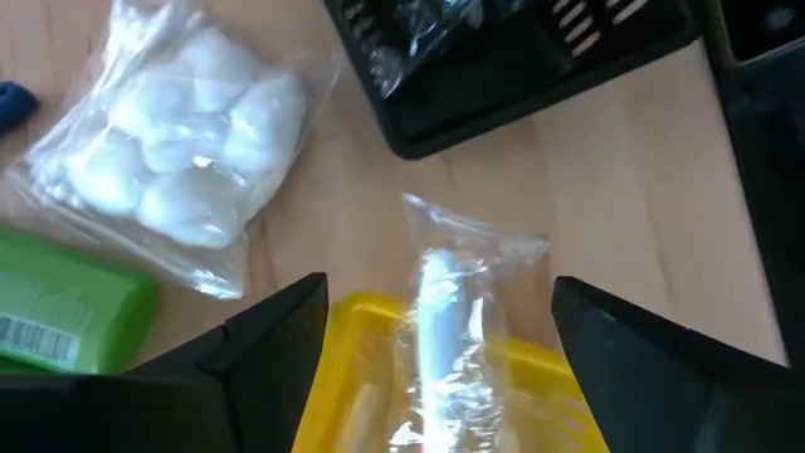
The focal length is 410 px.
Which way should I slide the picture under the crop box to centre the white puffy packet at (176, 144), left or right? right
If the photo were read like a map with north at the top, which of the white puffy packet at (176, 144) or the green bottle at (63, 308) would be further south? the green bottle
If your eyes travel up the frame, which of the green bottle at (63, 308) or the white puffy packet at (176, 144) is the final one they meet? the white puffy packet
